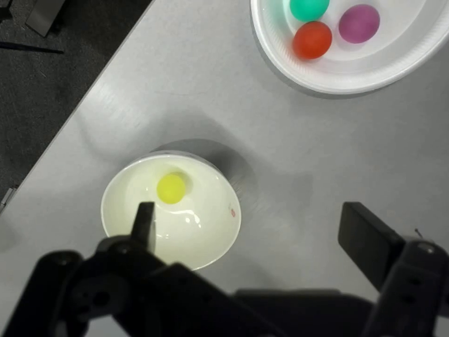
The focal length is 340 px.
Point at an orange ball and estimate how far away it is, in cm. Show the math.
Location: (312, 41)
Endpoints: (293, 40), (331, 40)
Size in the image = 331 − 293 = 38 px
Actual size ≈ 4.0 cm
Depth = focal length × actual size / size in the image = 340 × 4.0 / 38 = 35.8 cm
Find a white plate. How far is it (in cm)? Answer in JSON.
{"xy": [358, 68], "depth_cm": 39.7}
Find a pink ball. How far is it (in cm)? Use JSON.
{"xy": [359, 20], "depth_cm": 35.0}
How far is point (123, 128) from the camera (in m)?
0.46
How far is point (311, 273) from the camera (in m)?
0.56
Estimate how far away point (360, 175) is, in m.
0.47
